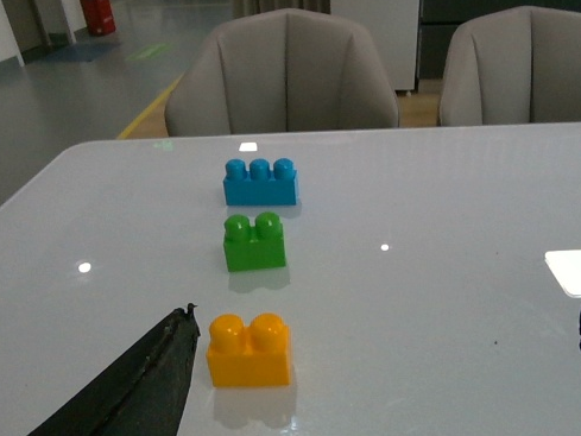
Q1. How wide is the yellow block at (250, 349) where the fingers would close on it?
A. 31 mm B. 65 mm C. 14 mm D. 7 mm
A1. B

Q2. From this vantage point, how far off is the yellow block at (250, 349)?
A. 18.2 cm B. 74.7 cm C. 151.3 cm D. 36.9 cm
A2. D

